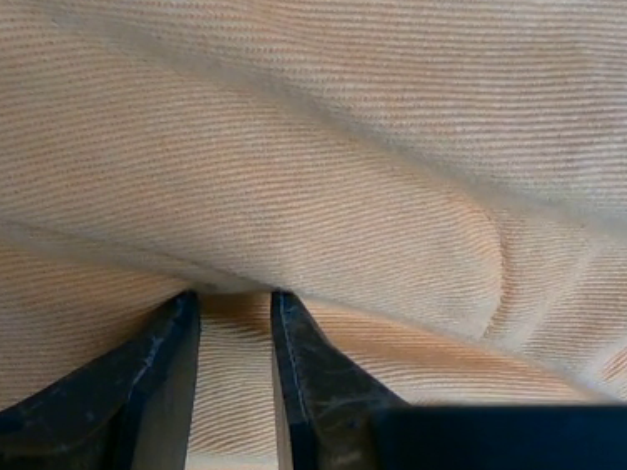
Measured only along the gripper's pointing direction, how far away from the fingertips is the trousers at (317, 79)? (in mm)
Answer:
18 millimeters
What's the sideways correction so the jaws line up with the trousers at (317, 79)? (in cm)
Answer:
Right: 1.7 centimeters
